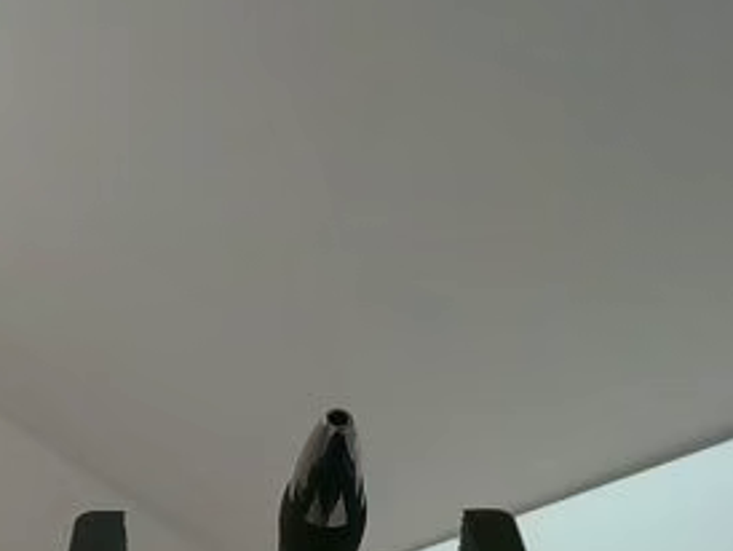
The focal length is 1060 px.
Q: Need depth of the pen at (319, 544) from the camera.
A: 145 mm.
Q: Measure how far the point at (375, 343) and the pen at (319, 544) are from each other.
A: 432 mm.
Q: Depth reading at the point at (410, 338)?
A: 558 mm.
Q: Between the point at (635, 362) and the point at (375, 343), which is nearer the lens?
A: The point at (635, 362).
